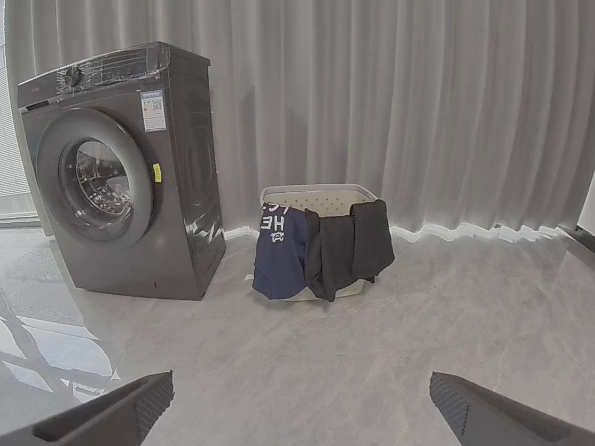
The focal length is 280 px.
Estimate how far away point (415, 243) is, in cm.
135.2
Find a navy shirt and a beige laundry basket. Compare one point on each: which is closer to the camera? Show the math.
Navy shirt: pixel (284, 226), depth: about 78.1 cm
Beige laundry basket: pixel (331, 201), depth: about 106.7 cm
Comparison: 78.1 < 106.7
Closer: navy shirt
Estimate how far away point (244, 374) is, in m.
0.705
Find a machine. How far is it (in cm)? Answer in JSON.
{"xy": [117, 130], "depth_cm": 66.5}
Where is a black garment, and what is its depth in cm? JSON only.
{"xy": [349, 249], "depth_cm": 84.6}
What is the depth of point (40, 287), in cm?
100.4
